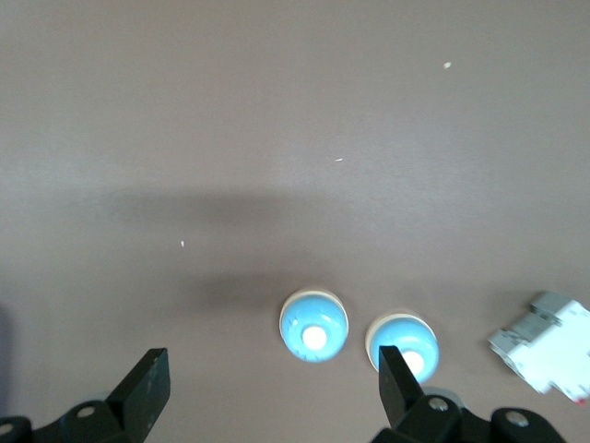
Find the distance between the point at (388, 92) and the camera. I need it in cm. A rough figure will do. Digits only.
32

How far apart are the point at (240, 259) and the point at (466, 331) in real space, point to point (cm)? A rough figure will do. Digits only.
22

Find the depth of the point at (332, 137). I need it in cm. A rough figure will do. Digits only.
33

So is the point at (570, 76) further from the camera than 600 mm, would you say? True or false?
False

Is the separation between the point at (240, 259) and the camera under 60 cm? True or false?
True

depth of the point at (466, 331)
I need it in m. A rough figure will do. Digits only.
0.33

